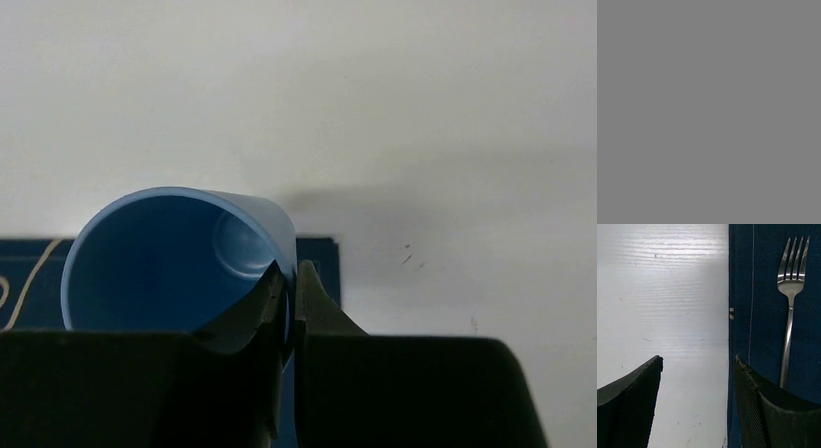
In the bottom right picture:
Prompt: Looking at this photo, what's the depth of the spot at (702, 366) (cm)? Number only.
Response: 27.7

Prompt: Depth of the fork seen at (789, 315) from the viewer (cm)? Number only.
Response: 23.8

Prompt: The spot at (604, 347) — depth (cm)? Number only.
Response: 28.1

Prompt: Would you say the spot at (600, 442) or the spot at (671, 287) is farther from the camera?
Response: spot at (671, 287)

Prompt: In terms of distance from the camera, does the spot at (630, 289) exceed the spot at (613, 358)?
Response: No.

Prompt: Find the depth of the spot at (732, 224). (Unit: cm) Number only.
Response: 21.2

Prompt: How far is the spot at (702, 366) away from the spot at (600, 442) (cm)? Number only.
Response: 21.2

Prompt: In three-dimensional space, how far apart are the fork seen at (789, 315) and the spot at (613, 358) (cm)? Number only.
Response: 22.2

